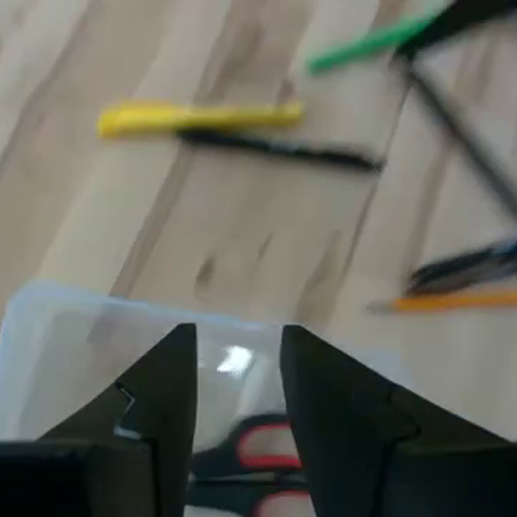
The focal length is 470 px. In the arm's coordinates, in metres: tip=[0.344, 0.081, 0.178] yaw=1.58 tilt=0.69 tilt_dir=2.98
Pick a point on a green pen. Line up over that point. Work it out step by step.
Green pen: at (358, 48)
Where the gripper would land: (177, 389)
Gap right in the picture: about 0.130 m
Gap up in the picture: about 0.243 m
Picture right, in the arm's axes = (cos(yaw), sin(yaw)) = (cos(1.58), sin(1.58)) = (-0.009, 1.000)
Picture up, in the arm's axes = (-sin(yaw), cos(yaw)) = (-1.000, -0.009)
Move = gap right * picture right + gap up * picture up = 0.130 * (-0.009, 1.000) + 0.243 * (-1.000, -0.009) = (-0.244, 0.128) m
Target = tip + move = (0.344, 0.081) + (-0.244, 0.128) = (0.100, 0.209) m
Length of the move = sqrt((-0.244)^2 + 0.128^2) = 0.276 m
Lined up before moving (within 0.02 m)? 0.276 >= 0.02, so no
